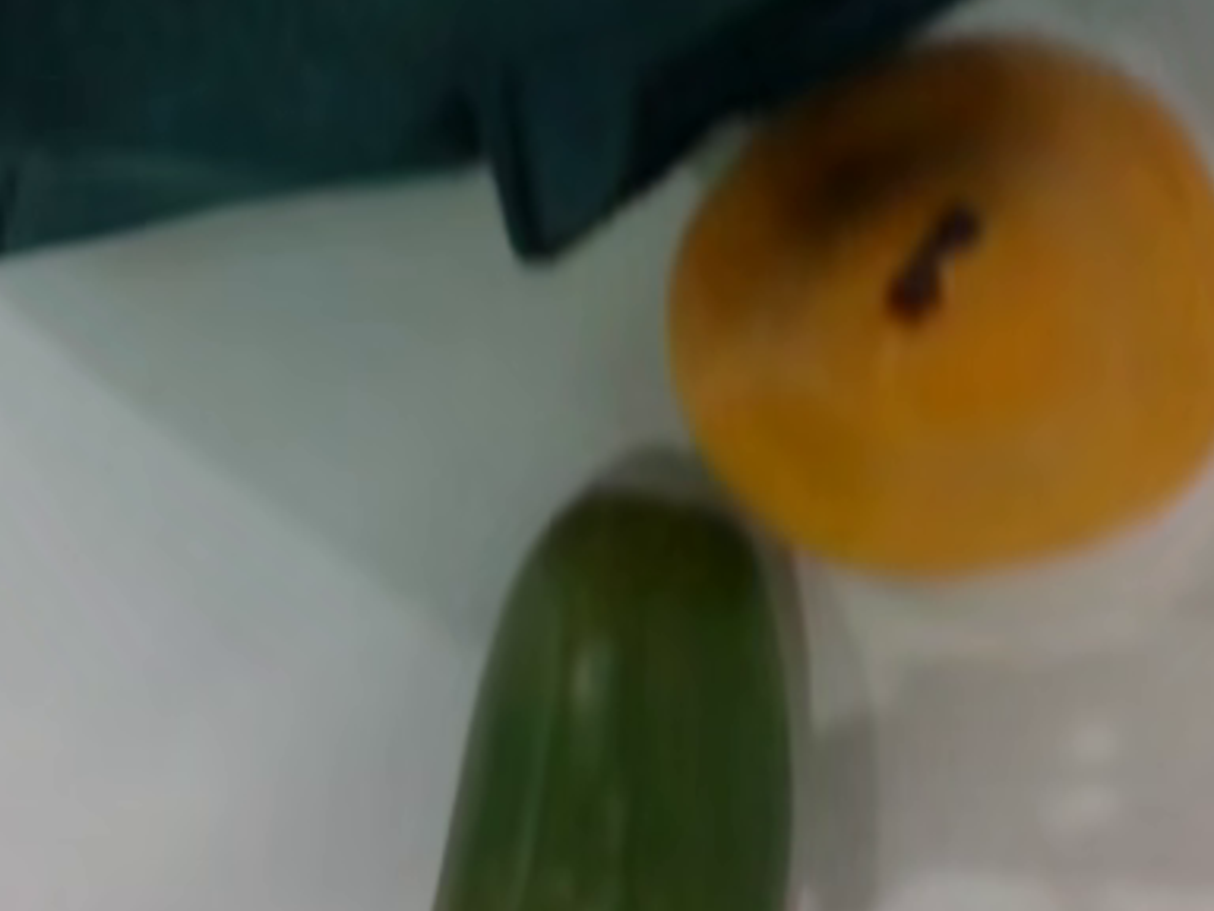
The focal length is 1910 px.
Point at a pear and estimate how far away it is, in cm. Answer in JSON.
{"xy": [959, 298], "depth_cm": 23.5}
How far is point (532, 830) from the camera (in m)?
0.248
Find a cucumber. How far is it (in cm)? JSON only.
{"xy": [614, 751], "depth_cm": 24.9}
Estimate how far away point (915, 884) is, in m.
0.295
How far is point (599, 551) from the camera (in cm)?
26.4
